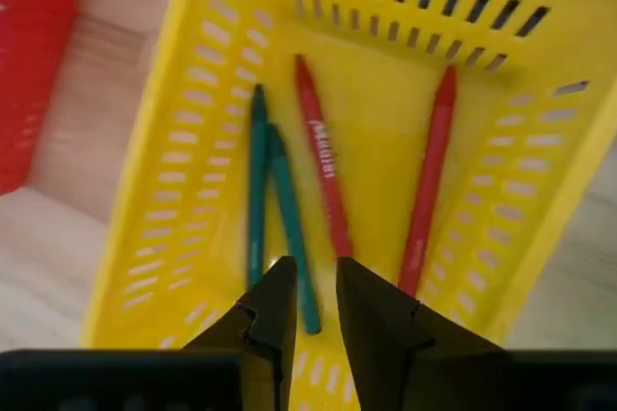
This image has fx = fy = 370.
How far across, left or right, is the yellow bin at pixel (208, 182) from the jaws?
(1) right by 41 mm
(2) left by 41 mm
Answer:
(2)
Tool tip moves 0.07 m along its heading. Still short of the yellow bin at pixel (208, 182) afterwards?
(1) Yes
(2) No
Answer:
(2)
